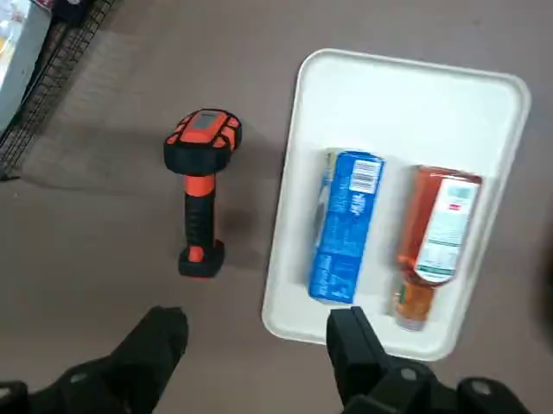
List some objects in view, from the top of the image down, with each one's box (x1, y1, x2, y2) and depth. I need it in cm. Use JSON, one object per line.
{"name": "black wire basket", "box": [0, 0, 118, 181], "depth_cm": 39.8}
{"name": "white plastic tray", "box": [0, 0, 51, 133], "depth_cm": 37.8}
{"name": "white plastic tray", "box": [263, 49, 531, 361], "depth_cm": 39.7}
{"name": "orange black power drill", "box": [164, 109, 242, 278], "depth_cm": 34.0}
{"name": "blue box", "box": [309, 150, 385, 304], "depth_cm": 36.4}
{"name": "amber liquid bottle", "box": [395, 166, 482, 330], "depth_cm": 36.0}

